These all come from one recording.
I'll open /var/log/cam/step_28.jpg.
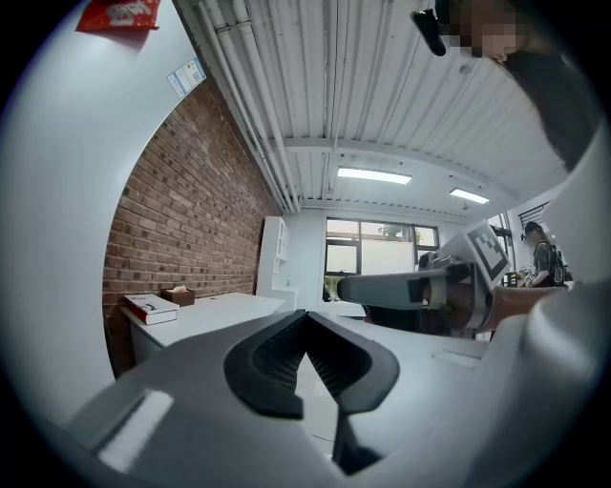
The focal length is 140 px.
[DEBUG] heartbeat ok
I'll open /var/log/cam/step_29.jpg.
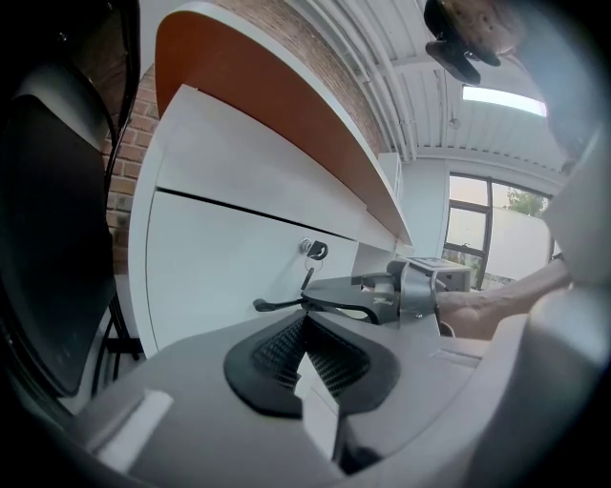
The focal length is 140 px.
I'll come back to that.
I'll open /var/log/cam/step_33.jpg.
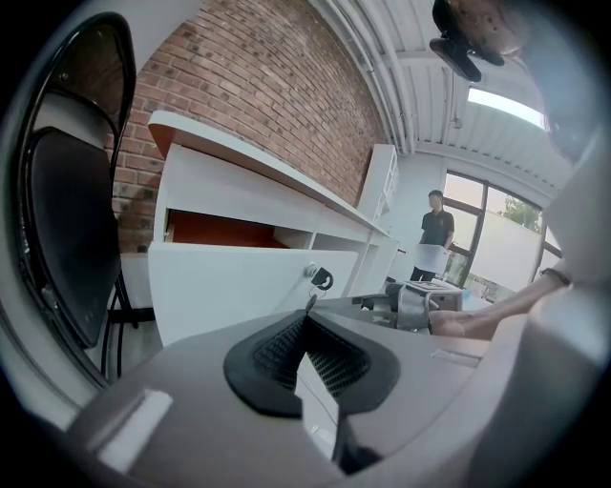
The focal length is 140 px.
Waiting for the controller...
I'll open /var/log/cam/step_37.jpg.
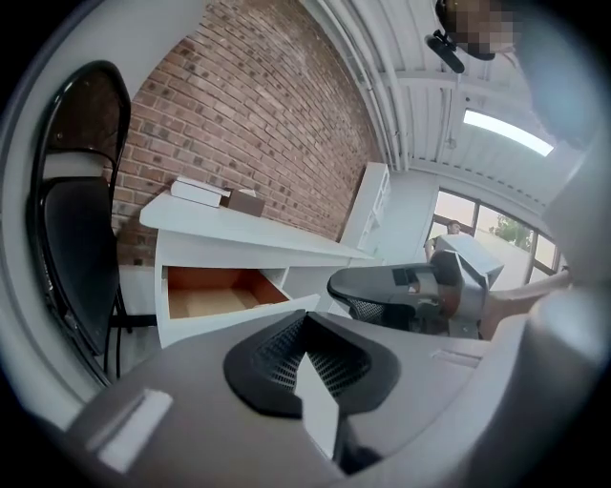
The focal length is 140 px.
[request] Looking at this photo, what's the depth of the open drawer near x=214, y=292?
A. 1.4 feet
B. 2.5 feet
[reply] A.
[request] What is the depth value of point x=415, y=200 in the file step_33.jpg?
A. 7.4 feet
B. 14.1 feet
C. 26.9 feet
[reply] A.
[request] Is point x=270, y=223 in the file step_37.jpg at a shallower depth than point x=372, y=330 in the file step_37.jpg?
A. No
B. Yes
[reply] A.
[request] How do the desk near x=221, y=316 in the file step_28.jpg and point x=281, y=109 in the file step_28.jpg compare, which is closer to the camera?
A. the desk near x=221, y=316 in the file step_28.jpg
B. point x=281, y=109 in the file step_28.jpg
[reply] A.
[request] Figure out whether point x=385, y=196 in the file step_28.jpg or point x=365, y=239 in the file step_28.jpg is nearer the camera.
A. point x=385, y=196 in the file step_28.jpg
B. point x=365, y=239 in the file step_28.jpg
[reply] A.
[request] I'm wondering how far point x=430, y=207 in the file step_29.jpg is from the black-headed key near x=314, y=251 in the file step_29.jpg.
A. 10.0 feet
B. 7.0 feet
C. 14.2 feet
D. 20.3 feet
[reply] A.
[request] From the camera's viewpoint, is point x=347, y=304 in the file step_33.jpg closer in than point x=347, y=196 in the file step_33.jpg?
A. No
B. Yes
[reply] B.
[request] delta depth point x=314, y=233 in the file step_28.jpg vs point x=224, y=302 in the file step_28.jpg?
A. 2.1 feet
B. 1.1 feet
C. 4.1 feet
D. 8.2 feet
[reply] D.
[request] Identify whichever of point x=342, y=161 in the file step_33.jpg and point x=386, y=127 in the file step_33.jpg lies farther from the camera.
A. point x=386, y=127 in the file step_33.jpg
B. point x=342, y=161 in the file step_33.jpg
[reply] A.
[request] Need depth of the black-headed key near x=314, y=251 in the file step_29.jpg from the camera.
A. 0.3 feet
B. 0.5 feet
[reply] B.
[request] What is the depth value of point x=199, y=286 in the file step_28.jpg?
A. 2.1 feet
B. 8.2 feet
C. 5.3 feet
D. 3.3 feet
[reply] D.
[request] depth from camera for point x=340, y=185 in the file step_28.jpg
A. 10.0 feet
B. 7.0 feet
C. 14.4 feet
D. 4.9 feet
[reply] A.
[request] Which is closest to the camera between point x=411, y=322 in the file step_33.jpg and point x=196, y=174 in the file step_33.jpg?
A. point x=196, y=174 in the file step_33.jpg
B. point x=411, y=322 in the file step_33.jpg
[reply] B.
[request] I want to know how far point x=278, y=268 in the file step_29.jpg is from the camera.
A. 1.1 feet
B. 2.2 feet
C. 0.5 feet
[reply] C.
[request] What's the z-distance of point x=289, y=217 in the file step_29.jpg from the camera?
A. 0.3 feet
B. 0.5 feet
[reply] B.
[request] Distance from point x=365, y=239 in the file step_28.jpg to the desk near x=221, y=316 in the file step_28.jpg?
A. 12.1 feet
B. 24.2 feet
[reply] A.
